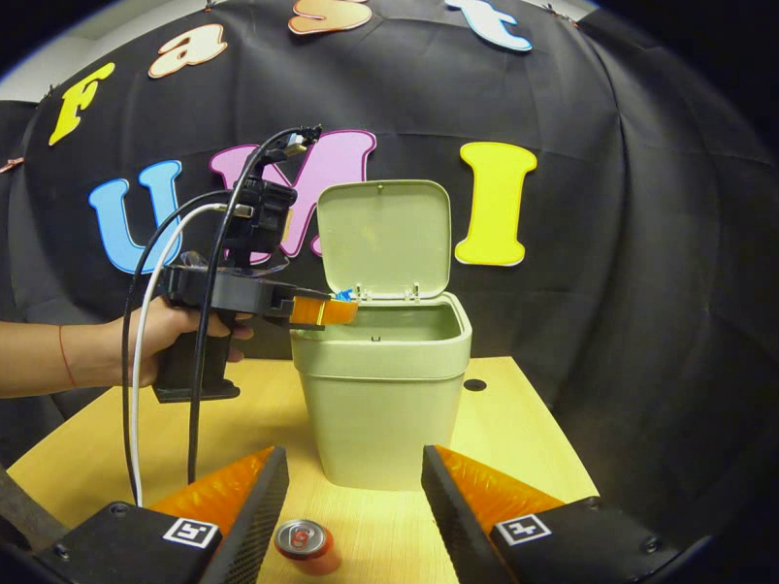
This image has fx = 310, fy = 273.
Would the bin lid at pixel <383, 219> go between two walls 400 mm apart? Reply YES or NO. YES
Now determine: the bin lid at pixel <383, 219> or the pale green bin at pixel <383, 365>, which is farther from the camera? bin lid
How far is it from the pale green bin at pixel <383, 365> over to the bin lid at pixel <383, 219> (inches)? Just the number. 9.6
